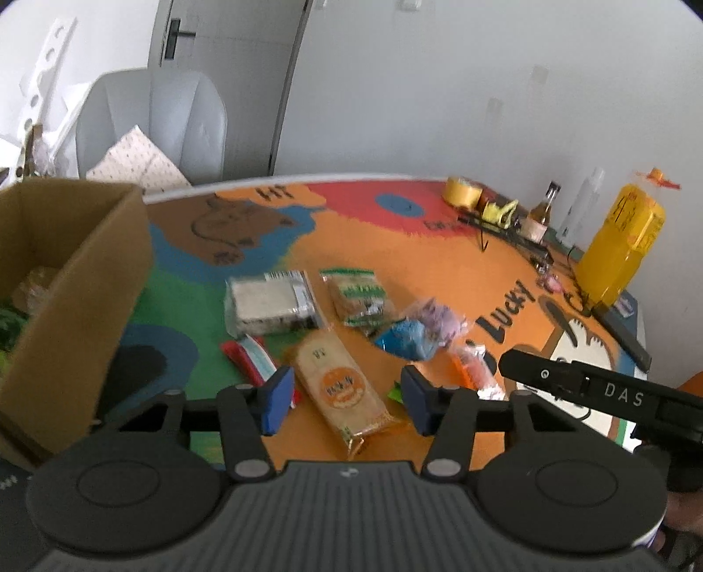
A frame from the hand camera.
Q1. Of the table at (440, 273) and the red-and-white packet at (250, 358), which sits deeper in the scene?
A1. It would be the table.

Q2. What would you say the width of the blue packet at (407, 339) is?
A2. Something like 3.4cm.

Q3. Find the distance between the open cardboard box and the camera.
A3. It's roughly 13.4cm from the lens.

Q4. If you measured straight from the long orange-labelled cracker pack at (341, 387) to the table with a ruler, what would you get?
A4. My estimate is 24.8cm.

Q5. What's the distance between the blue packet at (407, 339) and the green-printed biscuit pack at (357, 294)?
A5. About 6.2cm.

